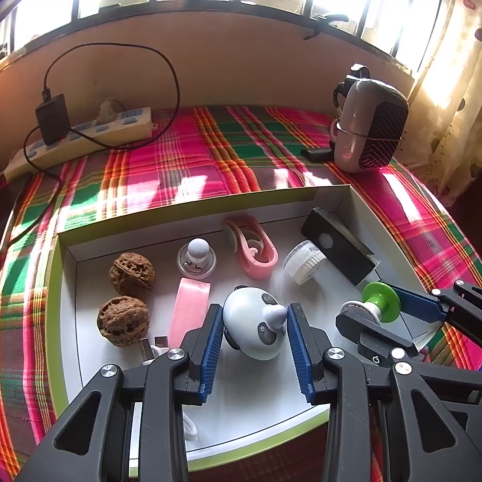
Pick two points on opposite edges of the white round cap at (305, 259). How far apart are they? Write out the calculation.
Real size ≈ 2.6 cm
Opposite edges: (289, 276), (317, 248)
Apparent size = √((317 − 289)² + (276 − 248)²) = 40 px
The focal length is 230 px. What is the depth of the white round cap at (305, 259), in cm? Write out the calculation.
Distance = focal length × real size / apparent size = 230 × 2.6 / 40 = 14.9 cm
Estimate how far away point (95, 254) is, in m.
0.140
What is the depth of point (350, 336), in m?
0.123
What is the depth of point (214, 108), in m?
0.353
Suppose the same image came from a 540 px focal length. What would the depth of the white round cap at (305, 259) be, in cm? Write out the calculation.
Distance = focal length × real size / apparent size = 540 × 2.6 / 40 = 35.1 cm
